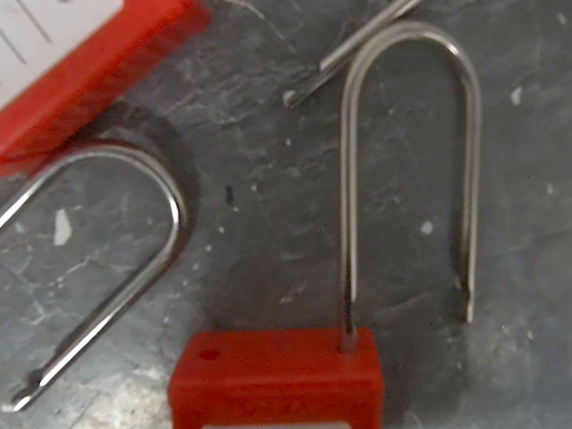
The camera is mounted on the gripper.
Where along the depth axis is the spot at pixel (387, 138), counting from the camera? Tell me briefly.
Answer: The range from the camera to the spot at pixel (387, 138) is 9.9 cm.
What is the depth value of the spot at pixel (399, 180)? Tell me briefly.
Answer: The distance from the camera to the spot at pixel (399, 180) is 10.1 cm.
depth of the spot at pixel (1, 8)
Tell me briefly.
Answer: In this image, the depth of the spot at pixel (1, 8) is roughly 7.8 cm.
